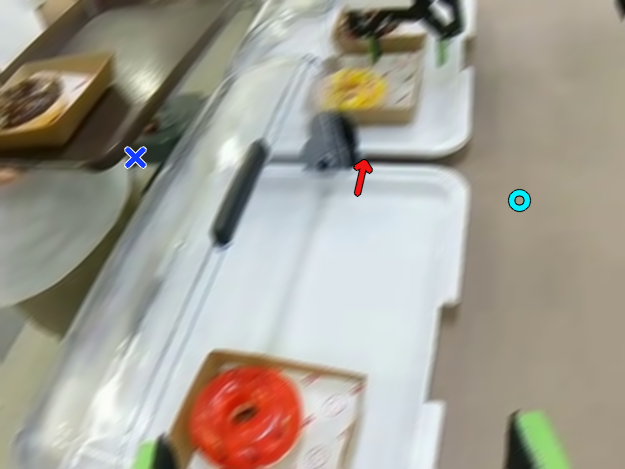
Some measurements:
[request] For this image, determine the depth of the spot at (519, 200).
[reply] Its depth is about 24.6 inches.
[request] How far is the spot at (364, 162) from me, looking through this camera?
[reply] About 27.6 inches from the camera.
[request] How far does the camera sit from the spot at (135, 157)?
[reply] 71.6 inches from the camera.
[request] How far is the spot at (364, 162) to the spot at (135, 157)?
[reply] 50.4 inches or so.
